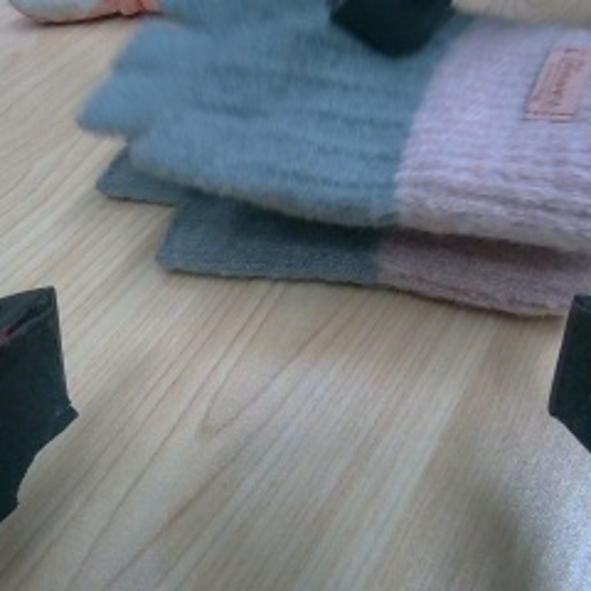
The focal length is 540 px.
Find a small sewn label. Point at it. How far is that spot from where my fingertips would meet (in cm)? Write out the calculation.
Where the fingertips would meet: pixel (304, 331), depth: about 11.4 cm
Small sewn label: pixel (552, 104), depth: about 12.1 cm
Ahead = object depth - fingertip depth = 12.1 - 11.4 = 0.7 cm
Right of the fingertips: about 5.8 cm
Down from the fingertips: about -5.1 cm
Distance = sqrt(ahead^2 + right^2 + down^2) = sqrt(0.7^2 + 5.8^2 + (-5.1)^2) = 7.8 cm
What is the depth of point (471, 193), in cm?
11.7
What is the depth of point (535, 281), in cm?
12.9
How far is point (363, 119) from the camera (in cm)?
13.6
